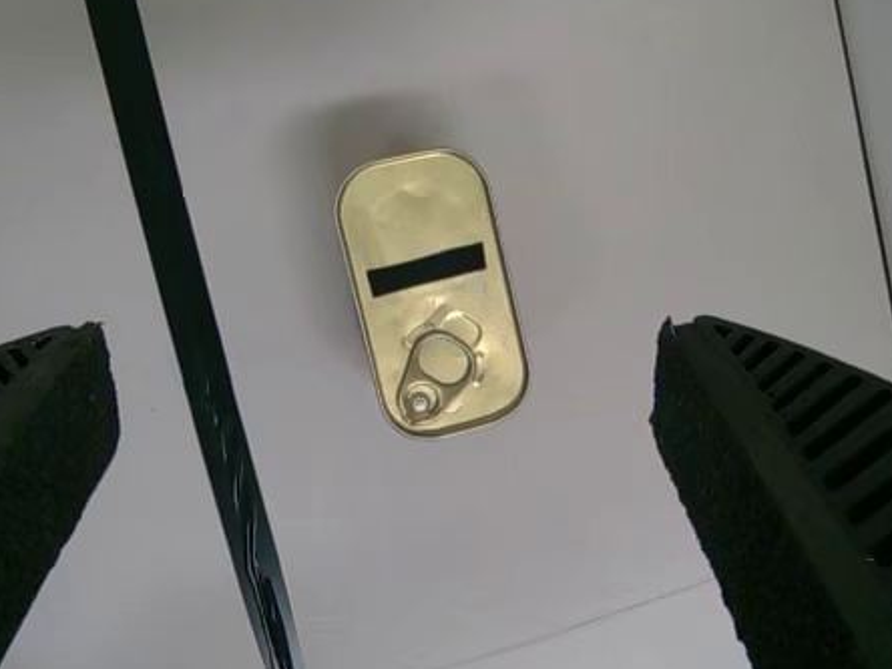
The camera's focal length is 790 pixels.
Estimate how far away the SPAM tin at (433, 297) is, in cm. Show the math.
Actual span ≈ 10.0 cm
Endpoints: (401, 155), (463, 429)
Apparent span = sqrt((463 - 401)^2 + (429 - 155)^2) = 281 px
Depth = focal length * actual span / apparent span = 790 * 10.0 / 281 = 28.1 cm
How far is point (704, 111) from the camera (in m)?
0.35
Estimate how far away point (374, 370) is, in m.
0.28
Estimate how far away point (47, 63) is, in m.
0.30
